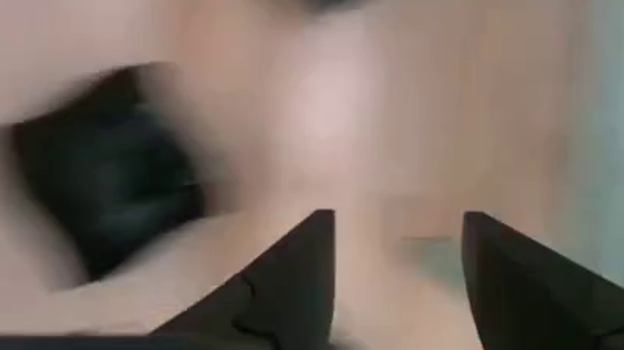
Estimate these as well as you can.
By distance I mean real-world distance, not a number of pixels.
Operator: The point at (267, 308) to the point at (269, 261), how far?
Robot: 1.6 cm.
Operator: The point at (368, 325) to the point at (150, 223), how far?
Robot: 14.4 cm.
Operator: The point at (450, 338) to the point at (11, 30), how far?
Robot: 30.9 cm.
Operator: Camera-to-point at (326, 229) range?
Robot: 9.5 cm.
